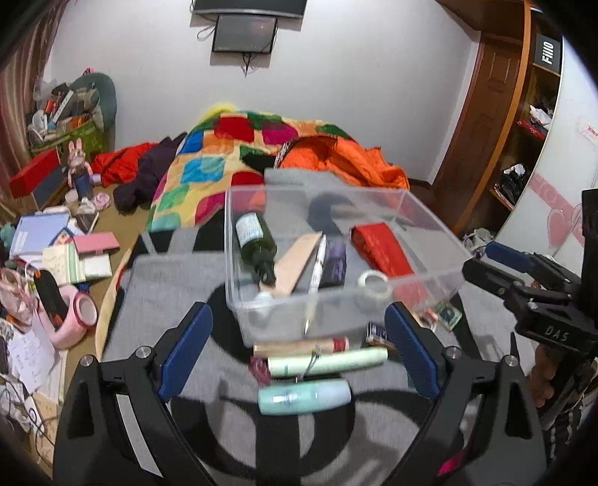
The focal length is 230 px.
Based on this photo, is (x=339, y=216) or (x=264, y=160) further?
(x=264, y=160)

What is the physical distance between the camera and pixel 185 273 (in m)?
0.231

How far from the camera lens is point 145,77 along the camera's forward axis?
40.65 inches

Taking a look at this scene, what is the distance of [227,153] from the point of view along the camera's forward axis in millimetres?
680

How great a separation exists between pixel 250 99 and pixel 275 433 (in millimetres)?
1783

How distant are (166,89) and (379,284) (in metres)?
1.805

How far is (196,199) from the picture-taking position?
1.680ft

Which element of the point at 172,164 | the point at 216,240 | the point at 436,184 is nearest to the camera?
the point at 216,240

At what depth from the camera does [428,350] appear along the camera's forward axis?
66 mm

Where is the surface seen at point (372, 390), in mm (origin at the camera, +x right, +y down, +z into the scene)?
(64, 130, 163)

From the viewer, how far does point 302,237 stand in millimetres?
300

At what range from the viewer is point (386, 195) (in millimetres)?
312

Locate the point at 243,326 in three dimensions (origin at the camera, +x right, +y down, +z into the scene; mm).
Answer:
(-42, 64, 161)

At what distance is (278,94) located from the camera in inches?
56.67

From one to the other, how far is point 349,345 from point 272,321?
8.7 centimetres

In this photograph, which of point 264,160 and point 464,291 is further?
point 264,160

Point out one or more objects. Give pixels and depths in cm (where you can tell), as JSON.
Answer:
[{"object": "green bottle", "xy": [255, 239], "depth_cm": 23.9}, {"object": "tape roll", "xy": [373, 283]}, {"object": "clear bin", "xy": [429, 220]}, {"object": "grey blanket", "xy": [168, 284], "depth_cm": 21.6}, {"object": "tubes", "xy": [325, 360], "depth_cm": 17.0}]

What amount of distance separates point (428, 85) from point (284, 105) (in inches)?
53.76
